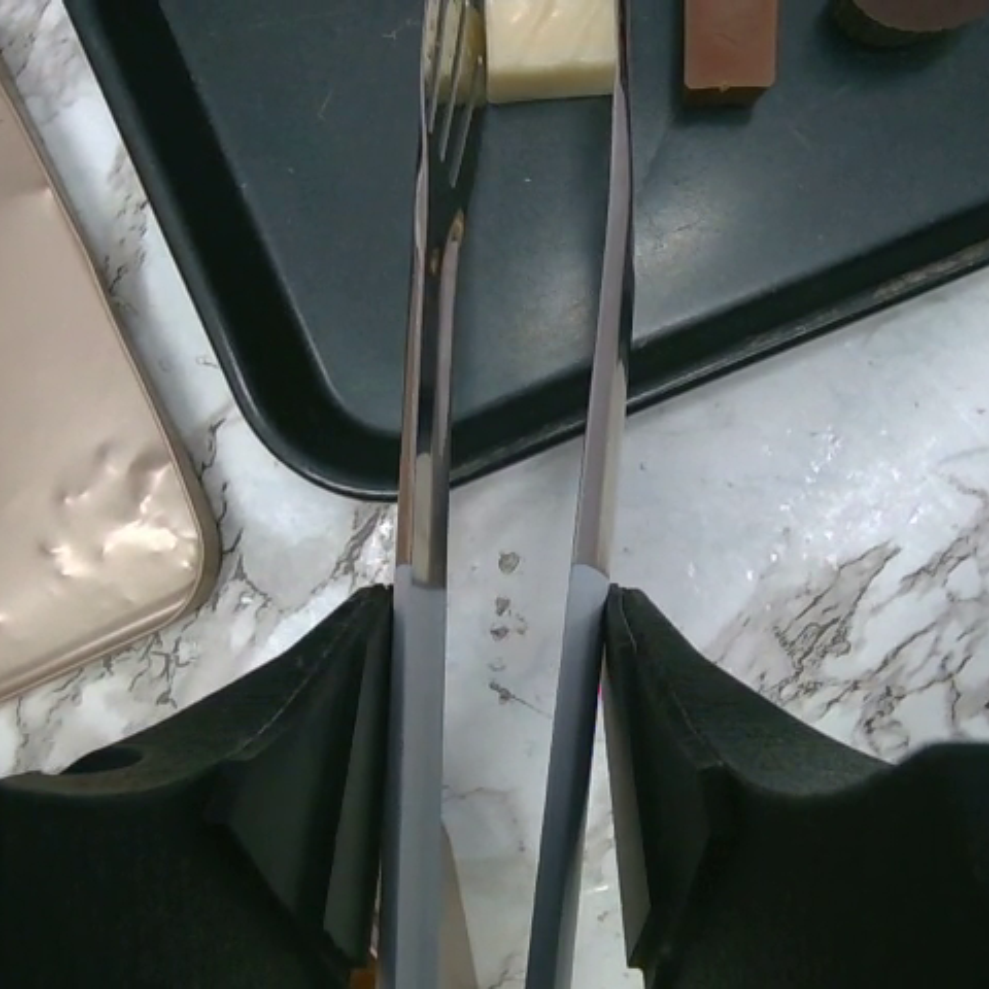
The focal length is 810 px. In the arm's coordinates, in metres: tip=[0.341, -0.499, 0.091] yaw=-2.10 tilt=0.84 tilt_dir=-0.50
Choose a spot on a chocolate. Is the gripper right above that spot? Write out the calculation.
Chocolate: pixel (730, 36)
Where the gripper would land: (519, 566)
Offset right in the picture ~ 0.051 m
Offset up in the picture ~ 0.127 m
Picture right, in the arm's axes = (cos(yaw), sin(yaw)) = (cos(-2.10), sin(-2.10)) = (-0.505, -0.863)
Picture up, in the arm's axes = (-sin(yaw), cos(yaw)) = (0.863, -0.505)
Move = offset right * picture right + offset up * picture up = 0.051 * (-0.505, -0.863) + 0.127 * (0.863, -0.505) = (0.084, -0.108) m
New position = tip + move = (0.341, -0.499) + (0.084, -0.108) = (0.425, -0.607) m
Length of the move = sqrt(0.084**2 + (-0.108)**2) = 0.137 m
Lined up (within 0.02 m)? 0.137 >= 0.02, so no
